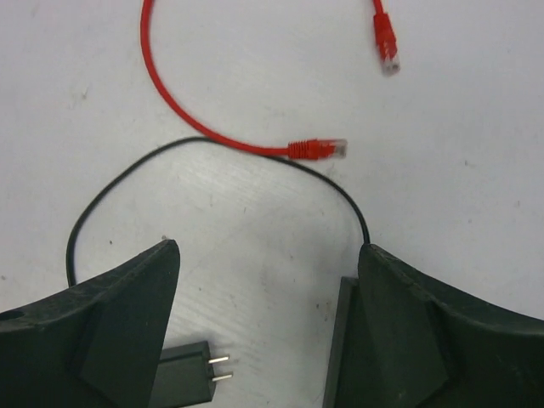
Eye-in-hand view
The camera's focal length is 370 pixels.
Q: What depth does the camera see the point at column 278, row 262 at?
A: 27.1 cm
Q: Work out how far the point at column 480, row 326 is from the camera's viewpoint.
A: 6.3 cm
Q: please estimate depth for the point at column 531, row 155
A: 27.6 cm
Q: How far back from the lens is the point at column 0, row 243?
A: 26.8 cm
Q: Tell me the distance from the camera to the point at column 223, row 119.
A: 27.3 cm
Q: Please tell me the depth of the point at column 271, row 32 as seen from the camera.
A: 27.5 cm
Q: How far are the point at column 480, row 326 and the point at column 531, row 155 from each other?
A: 27.4 cm
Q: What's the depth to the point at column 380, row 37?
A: 26.7 cm
